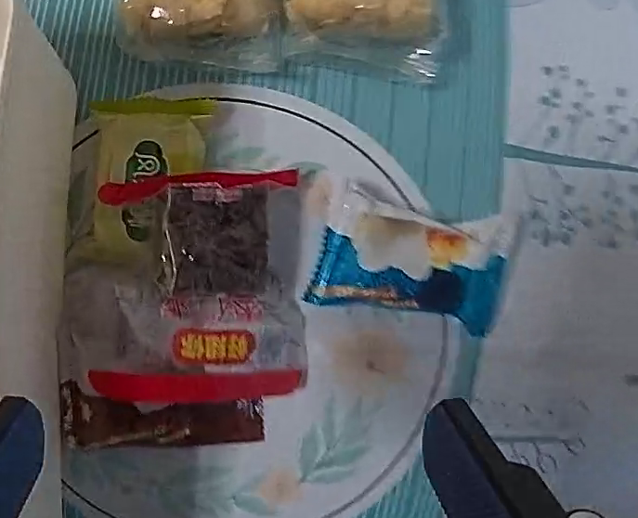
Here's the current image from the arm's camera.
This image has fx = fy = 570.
distance camera to the brown pack near (166, 426):
21.7 cm
blue pack pixel:
(417, 264)
point-to-point distance pixel (170, 362)–pixel (379, 8):
15.2 cm
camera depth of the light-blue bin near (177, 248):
light-blue bin not found
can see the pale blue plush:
no
pixel (266, 330) camera distance:
21.6 cm
